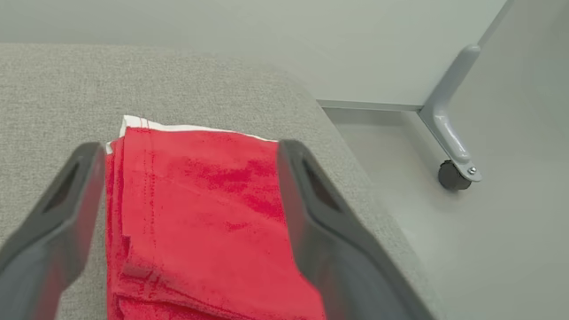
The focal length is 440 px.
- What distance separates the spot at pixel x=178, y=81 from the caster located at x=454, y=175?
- 79.4 cm
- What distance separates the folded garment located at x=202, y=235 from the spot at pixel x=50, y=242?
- 17.0 cm
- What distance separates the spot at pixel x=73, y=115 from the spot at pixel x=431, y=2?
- 75.7 cm
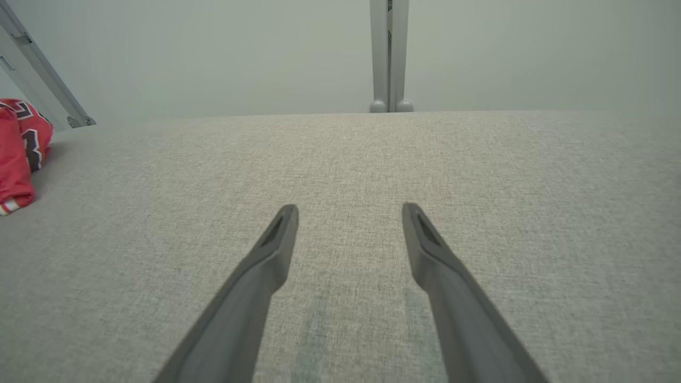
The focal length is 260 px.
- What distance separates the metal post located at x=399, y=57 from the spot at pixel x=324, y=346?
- 60.2 cm
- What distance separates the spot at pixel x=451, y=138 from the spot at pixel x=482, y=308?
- 21.7 cm
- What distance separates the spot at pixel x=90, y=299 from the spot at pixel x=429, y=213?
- 22.2 cm
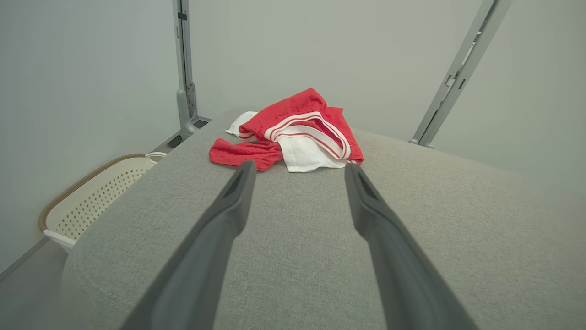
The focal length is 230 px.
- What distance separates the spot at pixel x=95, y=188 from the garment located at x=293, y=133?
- 54.5 cm
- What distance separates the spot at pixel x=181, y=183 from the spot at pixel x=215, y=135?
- 14.4 cm
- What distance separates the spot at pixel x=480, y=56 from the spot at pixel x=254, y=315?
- 94.7 cm
